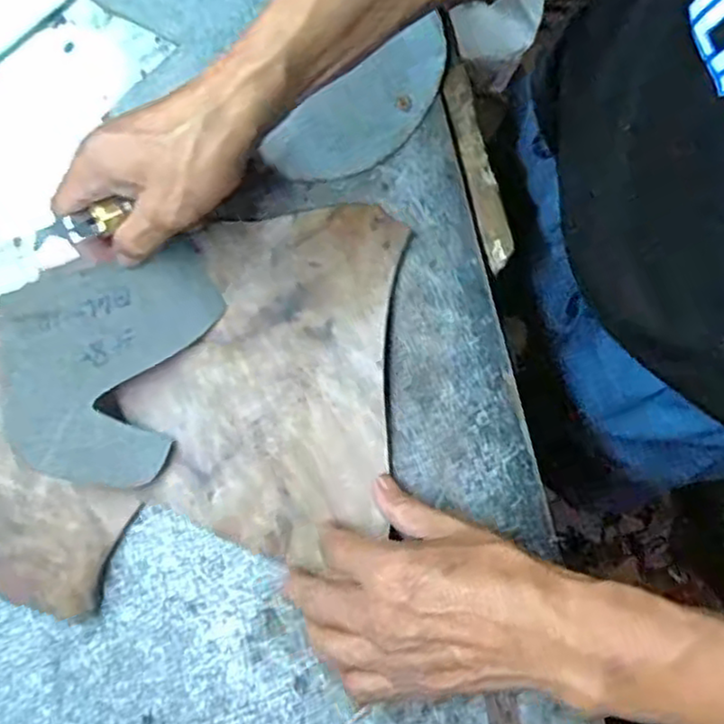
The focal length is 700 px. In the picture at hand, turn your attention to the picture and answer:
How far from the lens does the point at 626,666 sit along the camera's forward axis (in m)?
0.29

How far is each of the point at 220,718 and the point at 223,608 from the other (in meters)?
0.06

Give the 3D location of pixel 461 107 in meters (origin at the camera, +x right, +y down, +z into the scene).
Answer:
(0.063, -0.163, 0.452)

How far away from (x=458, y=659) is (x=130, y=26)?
1.412 ft

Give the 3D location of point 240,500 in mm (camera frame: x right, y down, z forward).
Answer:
(-71, 81, 410)

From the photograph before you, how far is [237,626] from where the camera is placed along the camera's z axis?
40.2 cm

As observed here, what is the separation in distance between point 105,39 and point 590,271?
0.35m

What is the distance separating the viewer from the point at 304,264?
432 mm

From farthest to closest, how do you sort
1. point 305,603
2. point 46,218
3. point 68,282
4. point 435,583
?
point 46,218, point 68,282, point 305,603, point 435,583

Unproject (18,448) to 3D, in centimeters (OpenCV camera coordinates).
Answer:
(-18.6, 4.7, 38.0)

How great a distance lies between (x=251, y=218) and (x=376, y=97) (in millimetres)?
111

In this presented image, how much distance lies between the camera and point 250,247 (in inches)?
16.94

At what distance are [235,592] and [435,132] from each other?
304mm

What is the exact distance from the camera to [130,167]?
13.78 inches

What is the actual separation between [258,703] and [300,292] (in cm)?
23.8

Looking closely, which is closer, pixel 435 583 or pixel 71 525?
pixel 435 583

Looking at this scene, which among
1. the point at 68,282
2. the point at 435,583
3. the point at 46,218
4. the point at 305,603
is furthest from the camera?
the point at 46,218

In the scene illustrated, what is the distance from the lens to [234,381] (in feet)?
1.39

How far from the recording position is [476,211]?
0.44m

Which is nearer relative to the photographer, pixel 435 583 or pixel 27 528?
pixel 435 583

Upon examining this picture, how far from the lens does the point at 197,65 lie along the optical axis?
18.09 inches

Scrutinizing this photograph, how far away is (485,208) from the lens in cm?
44.2
